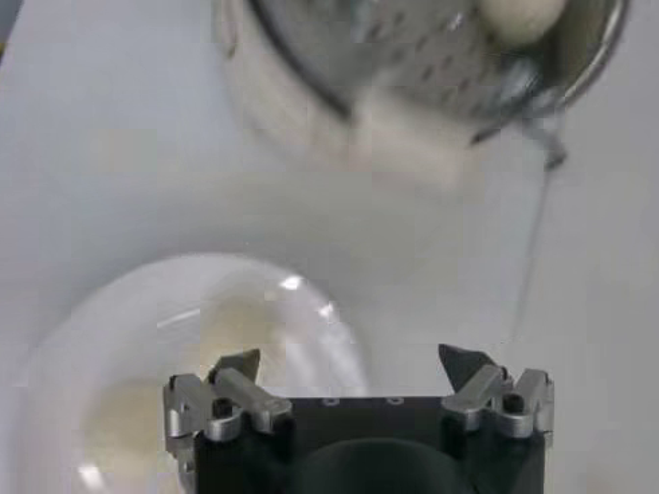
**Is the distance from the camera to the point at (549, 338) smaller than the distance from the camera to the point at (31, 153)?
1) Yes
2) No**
2

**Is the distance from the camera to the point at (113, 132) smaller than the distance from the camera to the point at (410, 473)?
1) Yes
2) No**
2

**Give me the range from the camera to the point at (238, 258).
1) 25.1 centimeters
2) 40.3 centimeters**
2

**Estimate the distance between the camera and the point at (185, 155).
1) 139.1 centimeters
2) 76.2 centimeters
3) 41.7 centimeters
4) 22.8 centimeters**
3

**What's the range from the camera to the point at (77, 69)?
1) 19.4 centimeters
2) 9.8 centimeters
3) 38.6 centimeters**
3

